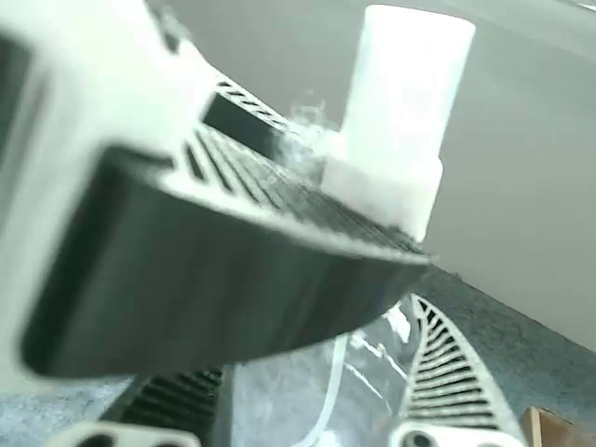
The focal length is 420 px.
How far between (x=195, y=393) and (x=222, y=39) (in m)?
0.506

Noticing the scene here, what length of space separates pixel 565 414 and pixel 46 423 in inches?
14.13

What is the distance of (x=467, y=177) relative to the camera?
43.1 centimetres

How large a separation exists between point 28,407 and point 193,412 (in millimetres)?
178

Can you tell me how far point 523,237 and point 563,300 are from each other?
7.6 cm

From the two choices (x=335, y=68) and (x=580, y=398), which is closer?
(x=580, y=398)

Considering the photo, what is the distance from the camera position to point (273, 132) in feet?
0.295

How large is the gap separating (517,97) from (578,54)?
0.056 m

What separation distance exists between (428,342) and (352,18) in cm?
41.0

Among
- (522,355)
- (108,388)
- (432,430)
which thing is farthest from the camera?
(522,355)

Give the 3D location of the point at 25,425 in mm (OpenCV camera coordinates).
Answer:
(-134, 95, 197)

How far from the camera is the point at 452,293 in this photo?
0.432 m

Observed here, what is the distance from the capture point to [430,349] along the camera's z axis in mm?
96

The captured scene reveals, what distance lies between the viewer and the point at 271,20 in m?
0.473

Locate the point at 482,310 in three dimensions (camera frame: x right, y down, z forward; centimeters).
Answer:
(17.5, 8.7, 42.4)

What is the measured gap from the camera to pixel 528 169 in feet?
1.324

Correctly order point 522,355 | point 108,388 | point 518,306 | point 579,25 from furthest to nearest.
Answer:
point 518,306
point 522,355
point 579,25
point 108,388

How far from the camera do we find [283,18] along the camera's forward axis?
466mm

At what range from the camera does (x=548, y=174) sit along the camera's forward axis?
39.8 centimetres

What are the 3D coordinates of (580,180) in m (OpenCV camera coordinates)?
(0.250, -0.040, 0.387)

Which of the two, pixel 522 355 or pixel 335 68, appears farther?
pixel 335 68

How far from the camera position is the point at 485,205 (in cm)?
43.1

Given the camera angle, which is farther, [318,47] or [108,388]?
[318,47]
